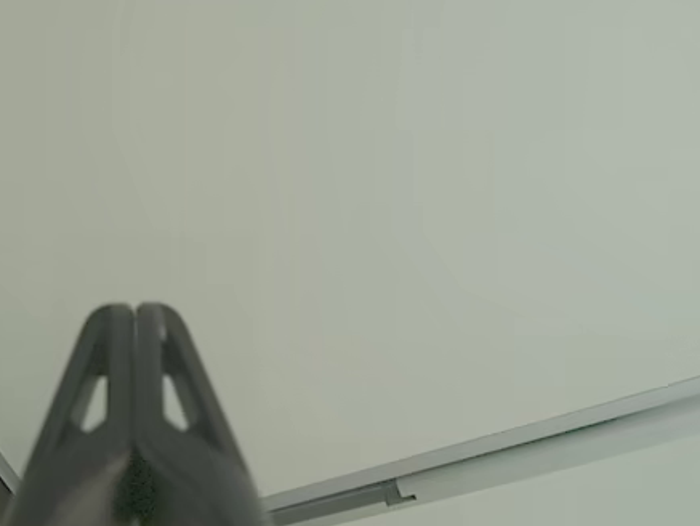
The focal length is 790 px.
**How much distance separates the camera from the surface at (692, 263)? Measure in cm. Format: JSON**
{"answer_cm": 86.0}

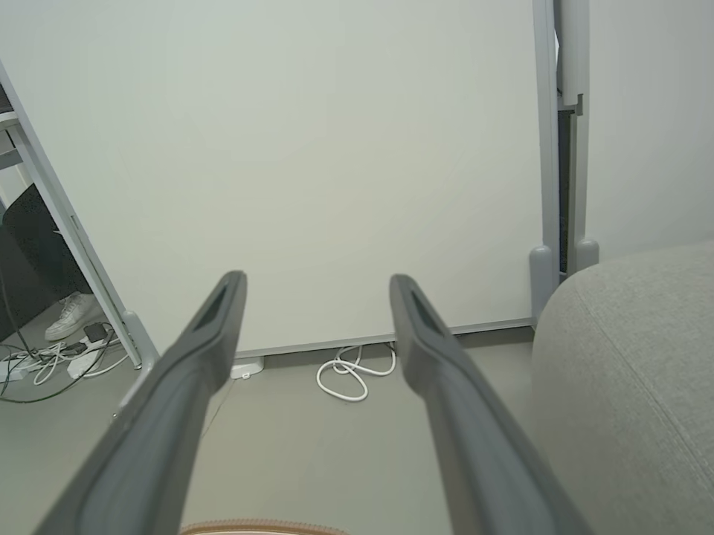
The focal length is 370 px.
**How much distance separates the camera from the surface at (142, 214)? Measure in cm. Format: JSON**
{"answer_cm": 76.3}

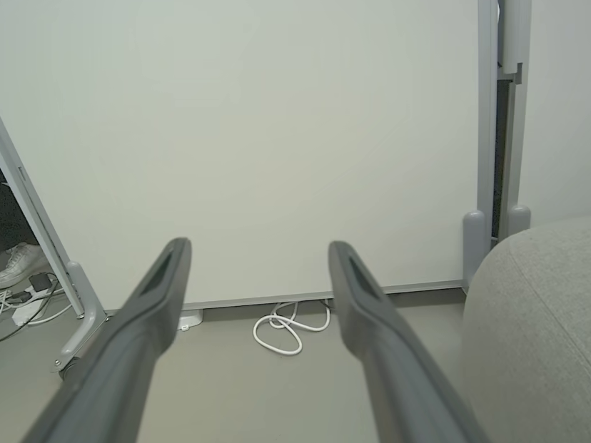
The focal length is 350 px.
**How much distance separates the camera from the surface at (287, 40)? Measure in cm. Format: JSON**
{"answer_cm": 62.1}

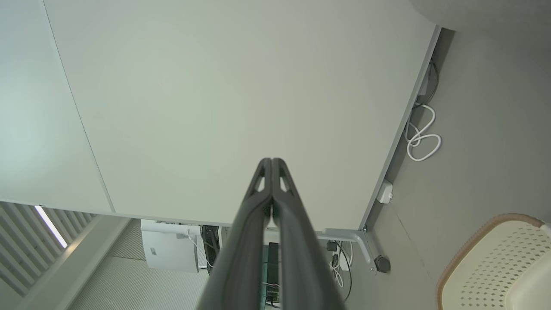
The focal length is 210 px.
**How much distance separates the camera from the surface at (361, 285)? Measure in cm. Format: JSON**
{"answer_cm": 110.6}

